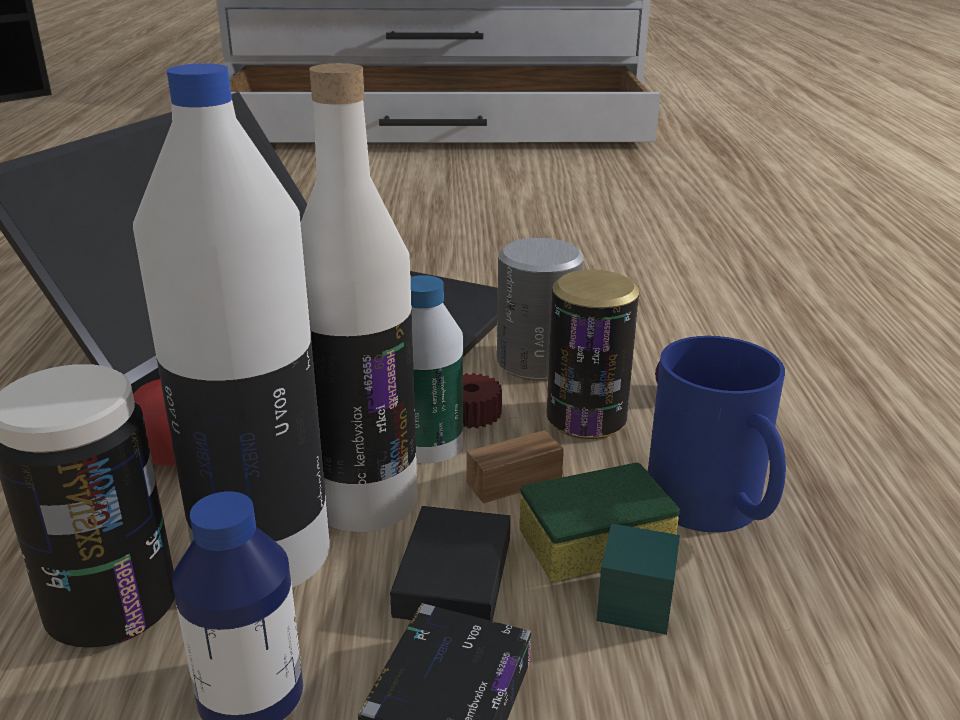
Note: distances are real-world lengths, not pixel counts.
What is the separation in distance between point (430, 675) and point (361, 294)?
0.219 metres

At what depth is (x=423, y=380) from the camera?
66.5cm

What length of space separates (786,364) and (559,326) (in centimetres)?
26.9

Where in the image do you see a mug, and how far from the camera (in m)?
(718,432), 0.591 m

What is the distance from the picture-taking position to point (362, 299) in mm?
547

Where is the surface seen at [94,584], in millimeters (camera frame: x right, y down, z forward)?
(-213, 124, 505)

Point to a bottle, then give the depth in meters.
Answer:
(436, 373), 0.664 meters

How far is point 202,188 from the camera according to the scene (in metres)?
0.460

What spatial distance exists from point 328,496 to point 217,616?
18.4 centimetres

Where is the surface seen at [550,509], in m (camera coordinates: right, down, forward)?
(0.045, 0.096, 0.589)

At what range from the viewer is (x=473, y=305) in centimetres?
92.6

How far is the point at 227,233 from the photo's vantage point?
0.463 meters

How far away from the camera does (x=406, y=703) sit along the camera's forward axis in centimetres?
46.5

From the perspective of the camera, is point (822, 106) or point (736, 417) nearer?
point (736, 417)

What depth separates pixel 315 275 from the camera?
54.2 cm

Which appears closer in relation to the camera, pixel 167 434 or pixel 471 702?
pixel 471 702

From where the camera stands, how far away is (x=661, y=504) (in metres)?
0.594

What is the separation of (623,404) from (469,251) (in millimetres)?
420

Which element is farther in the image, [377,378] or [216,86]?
[377,378]
